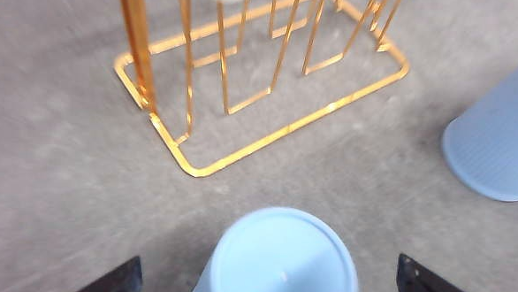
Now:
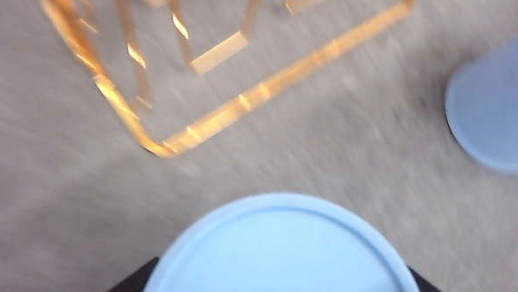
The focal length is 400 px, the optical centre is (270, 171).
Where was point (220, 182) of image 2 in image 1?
[249, 201]
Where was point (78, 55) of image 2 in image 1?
[138, 102]
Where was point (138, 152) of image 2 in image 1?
[180, 175]
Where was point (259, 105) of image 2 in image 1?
[282, 143]
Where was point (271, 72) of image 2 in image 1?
[293, 118]
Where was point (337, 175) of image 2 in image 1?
[351, 199]
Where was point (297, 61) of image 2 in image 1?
[314, 111]
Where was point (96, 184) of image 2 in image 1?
[144, 198]
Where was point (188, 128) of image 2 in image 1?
[222, 159]
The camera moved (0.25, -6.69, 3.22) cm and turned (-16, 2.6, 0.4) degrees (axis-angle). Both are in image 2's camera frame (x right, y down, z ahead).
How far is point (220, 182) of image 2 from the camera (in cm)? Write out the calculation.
Same point in image 1: (249, 201)
Lens distortion: small
Corrected for the turn = (249, 201) rotated by (16, -2.6, -0.4) degrees = (230, 88)
Disparity in y = 88 − 182 = -94 px
Pixels from centre = 88 − 171 = -83 px
Depth = (focal length × move down − pixels from centre × move ahead) ÷ disparity = (400 × (-6.69) − (-83) × 3.22) ÷ (-94) = (-2676 − (-267.26)) ÷ (-94) = -2408.74 ÷ (-94) = 25.6 cm
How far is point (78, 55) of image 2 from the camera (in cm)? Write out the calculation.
Same point in image 1: (138, 102)
Lens distortion: small
Corrected for the turn = (138, 102) rotated by (16, -2.6, -0.4) degrees = (103, -24)
Disparity in y = -24 − 55 = -79 px
Pixels from centre = -24 − 171 = -195 px
Depth = (focal length × move down − pixels from centre × move ahead) ÷ disparity = (400 × (-6.69) − (-195) × 3.22) ÷ (-79) = (-2676 − (-627.9)) ÷ (-79) = -2048.1 ÷ (-79) = 25.9 cm
